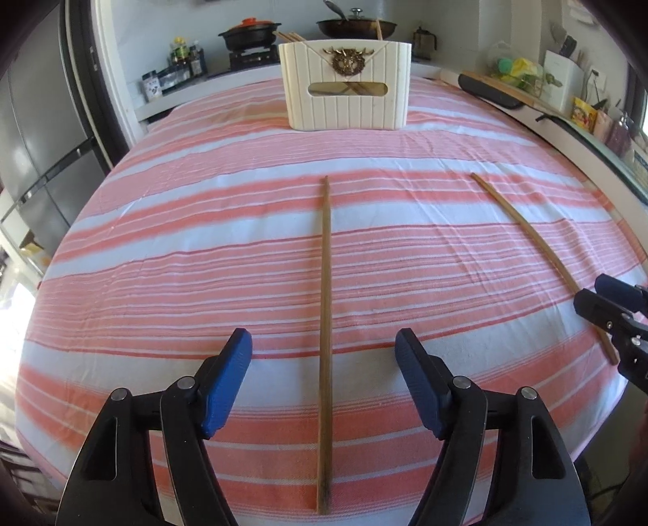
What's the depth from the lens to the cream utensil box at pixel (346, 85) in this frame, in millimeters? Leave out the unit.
241
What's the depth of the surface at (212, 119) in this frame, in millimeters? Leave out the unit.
373
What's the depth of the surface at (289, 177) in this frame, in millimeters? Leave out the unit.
219
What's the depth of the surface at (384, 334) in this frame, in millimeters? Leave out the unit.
123
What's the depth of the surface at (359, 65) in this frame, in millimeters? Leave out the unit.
216
